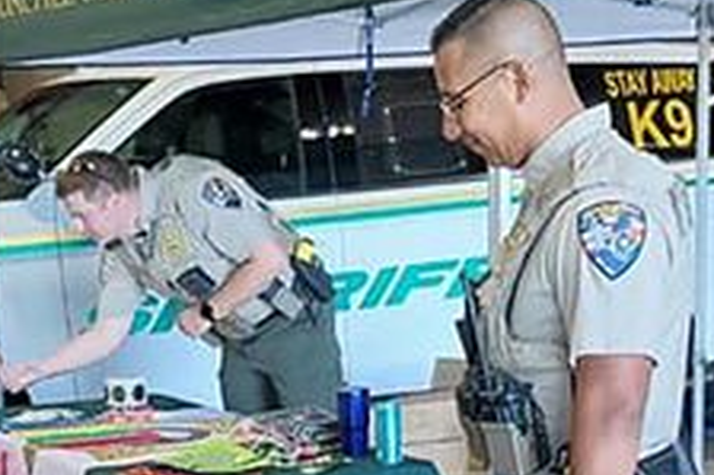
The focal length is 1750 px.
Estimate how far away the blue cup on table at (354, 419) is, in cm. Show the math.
Edge pixels: (355, 387), (353, 459)
True span ≈ 17.5 cm
Span in the image = √((355 - 353)² + (459 - 387)²) = 72 px
Distance = focal length · true span / span in the image = 1750 · 17.5 / 72 = 425.3 cm
